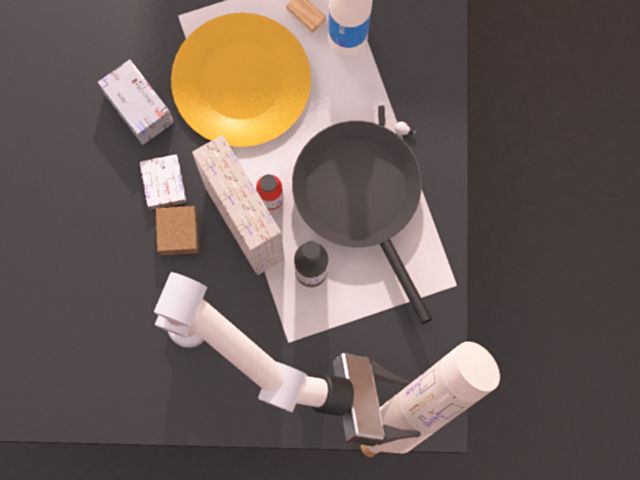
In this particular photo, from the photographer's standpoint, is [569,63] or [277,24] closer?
[277,24]

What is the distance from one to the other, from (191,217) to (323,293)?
0.28 m

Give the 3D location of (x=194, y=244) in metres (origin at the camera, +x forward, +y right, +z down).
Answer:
(2.192, -0.228, 0.008)

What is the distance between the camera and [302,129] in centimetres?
227.9

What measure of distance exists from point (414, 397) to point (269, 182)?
0.46 metres

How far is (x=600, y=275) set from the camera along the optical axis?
3.00m

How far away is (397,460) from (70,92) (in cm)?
122.0

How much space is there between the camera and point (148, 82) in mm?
2295

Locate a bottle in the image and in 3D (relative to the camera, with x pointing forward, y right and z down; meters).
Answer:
(438, 396), at (1.930, 0.190, 0.251)

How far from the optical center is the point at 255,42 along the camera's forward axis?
230.5 cm

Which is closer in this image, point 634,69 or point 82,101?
point 82,101

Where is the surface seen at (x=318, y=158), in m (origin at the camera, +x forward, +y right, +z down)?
(2.265, -0.003, -0.153)

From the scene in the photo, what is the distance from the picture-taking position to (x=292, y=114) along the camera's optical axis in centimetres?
227.0

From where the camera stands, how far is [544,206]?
3031 mm

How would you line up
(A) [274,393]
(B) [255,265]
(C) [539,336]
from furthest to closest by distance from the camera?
(C) [539,336], (B) [255,265], (A) [274,393]

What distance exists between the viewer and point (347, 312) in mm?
2216

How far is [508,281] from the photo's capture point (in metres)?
3.00

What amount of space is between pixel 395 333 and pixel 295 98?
1.578 ft
